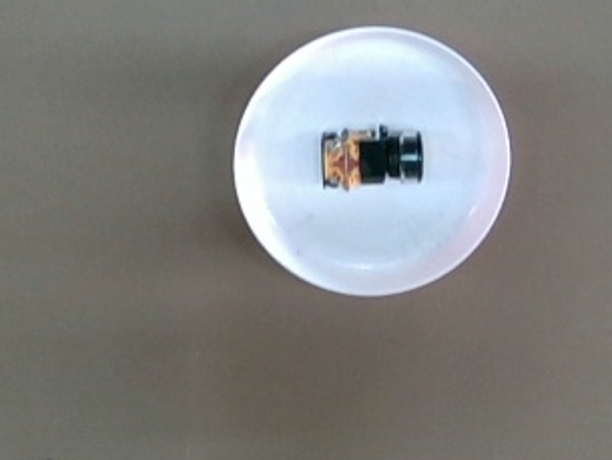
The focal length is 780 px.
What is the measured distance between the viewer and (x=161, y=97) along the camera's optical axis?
20.50 inches

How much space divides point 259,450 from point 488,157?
0.287 meters

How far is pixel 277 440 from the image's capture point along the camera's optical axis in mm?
611

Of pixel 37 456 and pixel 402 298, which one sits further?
pixel 37 456

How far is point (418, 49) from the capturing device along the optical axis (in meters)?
0.501

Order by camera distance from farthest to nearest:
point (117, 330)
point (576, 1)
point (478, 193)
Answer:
point (117, 330) > point (478, 193) > point (576, 1)

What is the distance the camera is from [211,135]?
20.84 inches

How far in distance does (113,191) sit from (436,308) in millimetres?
246

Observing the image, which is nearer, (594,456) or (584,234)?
(584,234)

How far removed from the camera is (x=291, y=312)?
57.4cm

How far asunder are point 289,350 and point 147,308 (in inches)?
4.29

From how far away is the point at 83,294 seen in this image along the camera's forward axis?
569 mm

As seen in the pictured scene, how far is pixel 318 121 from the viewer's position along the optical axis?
523 mm

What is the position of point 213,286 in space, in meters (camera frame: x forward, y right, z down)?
(0.567, -0.066, 0.040)

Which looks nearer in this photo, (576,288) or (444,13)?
(444,13)

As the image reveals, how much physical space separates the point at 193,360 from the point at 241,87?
0.682ft

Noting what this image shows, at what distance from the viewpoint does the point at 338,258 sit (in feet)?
1.815

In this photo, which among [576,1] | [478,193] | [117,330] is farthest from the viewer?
[117,330]

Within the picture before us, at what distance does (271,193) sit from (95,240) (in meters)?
0.130

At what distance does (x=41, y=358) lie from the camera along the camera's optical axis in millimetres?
587

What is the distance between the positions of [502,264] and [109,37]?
1.030 feet

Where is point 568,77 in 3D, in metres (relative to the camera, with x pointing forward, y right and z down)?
(0.514, 0.178, -0.103)

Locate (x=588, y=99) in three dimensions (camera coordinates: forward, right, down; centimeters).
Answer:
(51.8, 19.3, -8.9)
